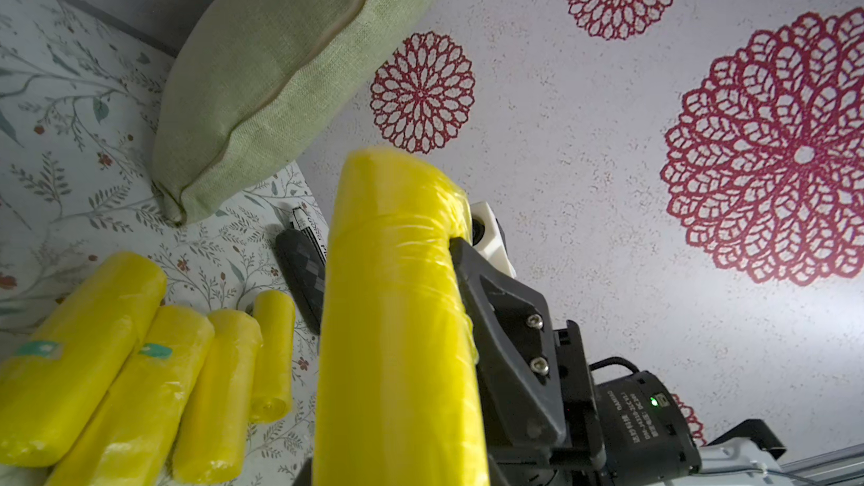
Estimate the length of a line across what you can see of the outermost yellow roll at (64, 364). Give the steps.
True size: about 5.4 cm
Edges: (33, 333), (100, 400)
Size in pixels = sqrt((100 - 33)^2 + (400 - 333)^2) = 95 px
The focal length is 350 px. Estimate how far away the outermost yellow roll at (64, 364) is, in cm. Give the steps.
Depth = focal length * true size / size in pixels = 350 * 5.4 / 95 = 19.9 cm
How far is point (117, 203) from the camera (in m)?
0.321
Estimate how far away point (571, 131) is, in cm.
63.2
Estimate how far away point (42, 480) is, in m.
0.207
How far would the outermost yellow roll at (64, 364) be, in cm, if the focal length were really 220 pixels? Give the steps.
Depth = focal length * true size / size in pixels = 220 * 5.4 / 95 = 12.5 cm
